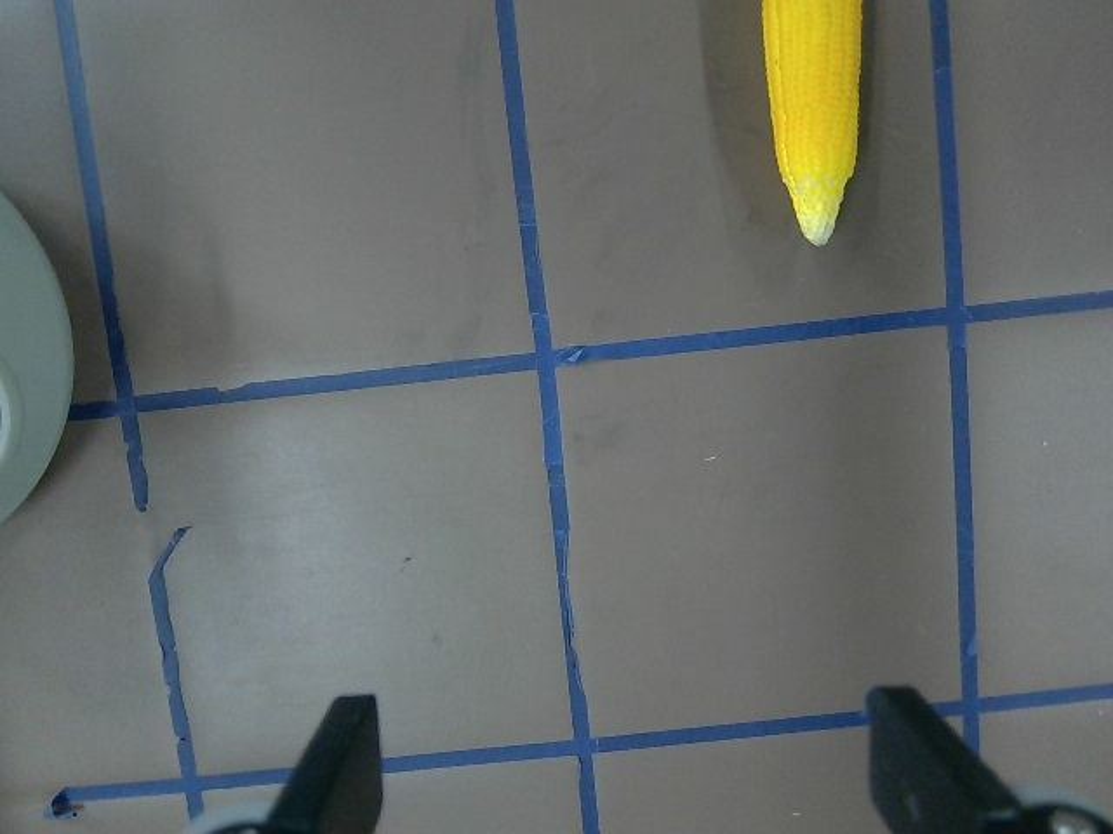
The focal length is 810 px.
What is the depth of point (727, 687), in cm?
49.2
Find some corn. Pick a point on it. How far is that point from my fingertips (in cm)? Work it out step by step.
Where the fingertips would meet: pixel (620, 710), depth: about 16.0 cm
Corn: pixel (813, 35), depth: about 39.9 cm
Forward = object depth - fingertip depth = 39.9 - 16.0 = 23.9 cm
Right of the fingertips: about 11.4 cm
Down from the fingertips: about -24.8 cm
Distance = sqrt(forward^2 + right^2 + down^2) = sqrt(23.9^2 + 11.4^2 + (-24.8)^2) = 36.3 cm
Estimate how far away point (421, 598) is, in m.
0.484
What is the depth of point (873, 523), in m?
0.478
